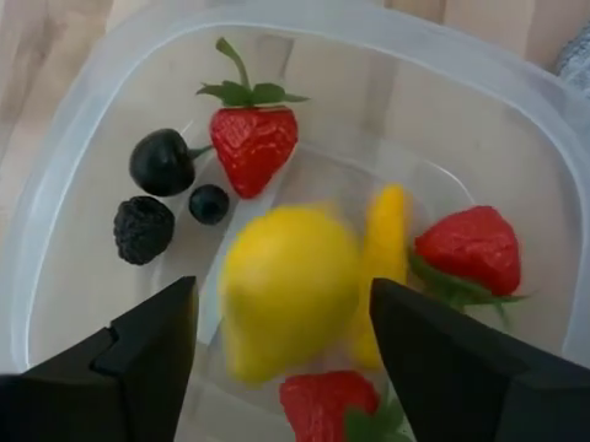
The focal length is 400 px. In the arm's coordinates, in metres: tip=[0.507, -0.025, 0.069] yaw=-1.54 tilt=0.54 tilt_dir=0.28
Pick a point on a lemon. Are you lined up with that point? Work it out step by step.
Lemon: at (289, 295)
Spot straight below the gripper: (287, 293)
Error right in the picture ≈ 0.000 m
Error up in the picture ≈ -0.001 m
Picture right, in the arm's axes = (cos(yaw), sin(yaw)) = (cos(-1.54), sin(-1.54)) = (0.031, -1.000)
Picture up, in the arm's axes = (-sin(yaw), cos(yaw)) = (1.000, 0.031)
Move = error right * picture right + error up * picture up = 0.000 * (0.031, -1.000) + (-0.001) * (1.000, 0.031) = (-0.001, 0.000) m
Target = tip + move = (0.507, -0.025) + (-0.001, 0.000) = (0.506, -0.025) m
Distance to move = sqrt((-0.001)^2 + 0.000^2) = 0.001 m
Lined up (within 0.02 m)? 0.001 < 0.02, so yes
